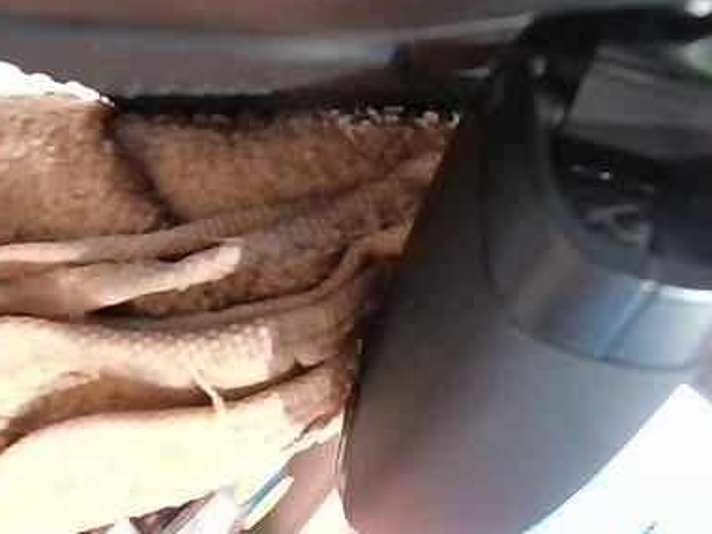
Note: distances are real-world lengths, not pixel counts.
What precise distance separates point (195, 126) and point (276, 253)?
0.071 feet

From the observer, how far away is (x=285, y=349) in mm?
82

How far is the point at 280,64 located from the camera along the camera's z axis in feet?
0.23

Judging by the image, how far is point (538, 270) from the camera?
0.213ft

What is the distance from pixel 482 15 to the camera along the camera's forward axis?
2.41 inches

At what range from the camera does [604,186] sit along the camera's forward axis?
6.4cm

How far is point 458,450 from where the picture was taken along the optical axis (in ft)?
0.27

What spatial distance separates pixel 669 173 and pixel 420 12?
0.108 feet

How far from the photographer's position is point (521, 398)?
0.08 metres

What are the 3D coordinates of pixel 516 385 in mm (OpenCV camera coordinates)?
(21, 16, 75)

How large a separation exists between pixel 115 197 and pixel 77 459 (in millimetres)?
40

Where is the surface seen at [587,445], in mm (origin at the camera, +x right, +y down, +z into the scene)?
(31, 24, 77)

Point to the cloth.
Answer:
[29, 306]

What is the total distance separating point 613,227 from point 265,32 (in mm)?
44

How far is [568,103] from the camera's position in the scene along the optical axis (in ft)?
0.21
